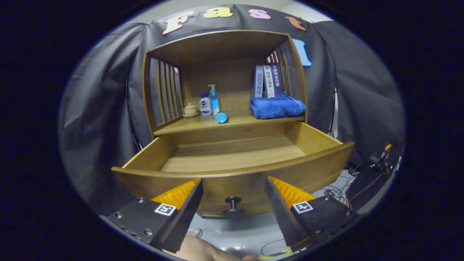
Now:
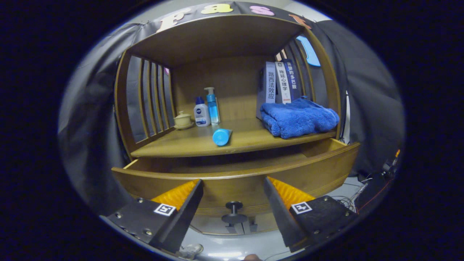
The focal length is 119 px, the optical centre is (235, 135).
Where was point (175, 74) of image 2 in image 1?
[183, 73]
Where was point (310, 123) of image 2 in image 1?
[280, 109]
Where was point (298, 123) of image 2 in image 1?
[271, 109]
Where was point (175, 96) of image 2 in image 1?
[183, 91]
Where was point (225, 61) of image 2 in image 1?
[225, 63]
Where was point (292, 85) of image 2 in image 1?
[276, 83]
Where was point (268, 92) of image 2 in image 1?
[257, 89]
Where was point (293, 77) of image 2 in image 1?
[277, 77]
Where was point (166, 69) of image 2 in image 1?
[175, 68]
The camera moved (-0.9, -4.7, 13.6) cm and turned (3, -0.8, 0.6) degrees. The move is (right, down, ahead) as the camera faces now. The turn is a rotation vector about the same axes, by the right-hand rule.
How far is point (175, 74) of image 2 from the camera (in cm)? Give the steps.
Match in image 1: (183, 73)
Lens distortion: too large to triangulate
Estimated depth ~ 47.7 cm
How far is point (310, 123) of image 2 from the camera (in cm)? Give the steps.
Match in image 1: (280, 109)
Lens distortion: too large to triangulate
Estimated depth ~ 20.5 cm
